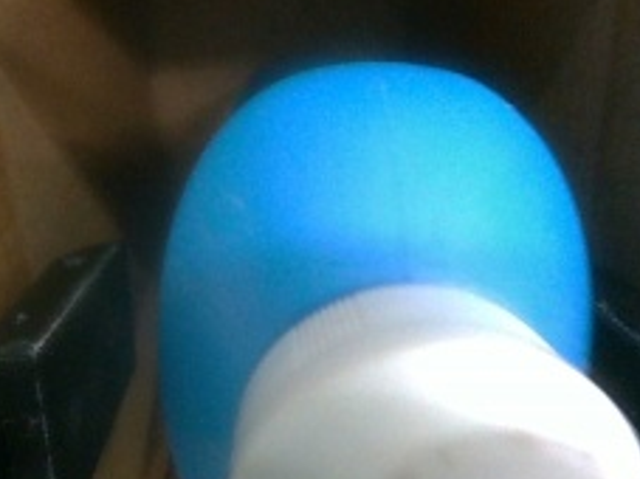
the spot at (x=607, y=260) distance from the white cap at (x=438, y=446): 2.1 inches.
nearer of the white cap at (x=438, y=446) and the spot at (x=593, y=1): The white cap at (x=438, y=446).
3D dist the spot at (x=23, y=331) to the spot at (x=593, y=1): 3.9 inches.
the spot at (x=607, y=260) camera distance: 3.6 inches.
